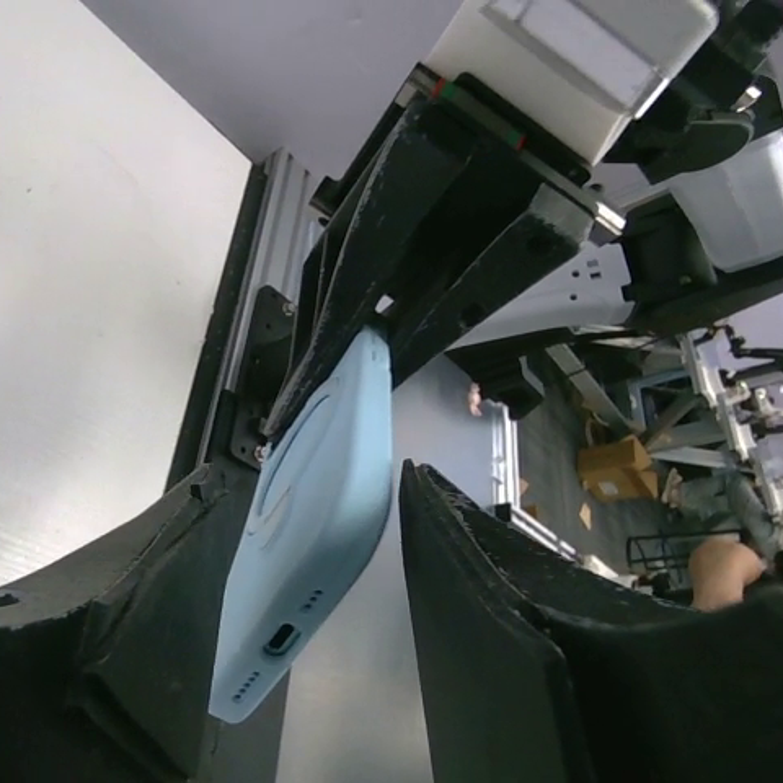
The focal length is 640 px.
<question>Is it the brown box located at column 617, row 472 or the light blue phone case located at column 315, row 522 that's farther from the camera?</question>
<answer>The brown box.</answer>
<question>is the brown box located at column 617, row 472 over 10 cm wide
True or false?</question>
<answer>True.</answer>
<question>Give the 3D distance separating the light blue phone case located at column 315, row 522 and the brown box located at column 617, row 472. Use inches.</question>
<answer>138 in.</answer>
